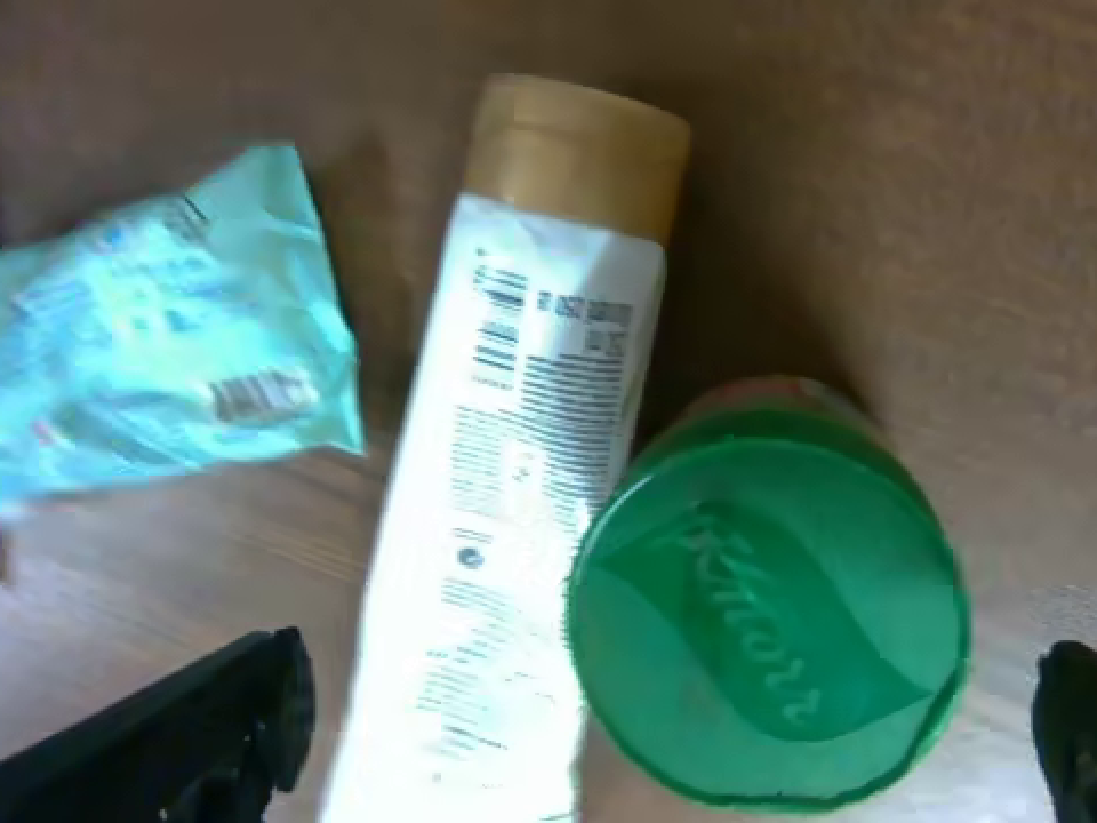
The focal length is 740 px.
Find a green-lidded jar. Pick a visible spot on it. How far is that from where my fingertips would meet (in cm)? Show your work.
Where the fingertips would meet: at (652, 681), depth ≈ 9.5 cm
Green-lidded jar: at (769, 606), depth ≈ 11.9 cm
Forward = object depth − fingertip depth = 11.9 − 9.5 = 2.4 cm
Right of the fingertips ≈ 1.9 cm
Down from the fingertips ≈ -0.3 cm
Straight-line distance = √(forward² + right² + down²) = √(2.4² + 1.9² + (-0.3)²) = 3.1 cm
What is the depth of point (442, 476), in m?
0.176
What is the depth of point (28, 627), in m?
0.251
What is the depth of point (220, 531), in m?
0.233
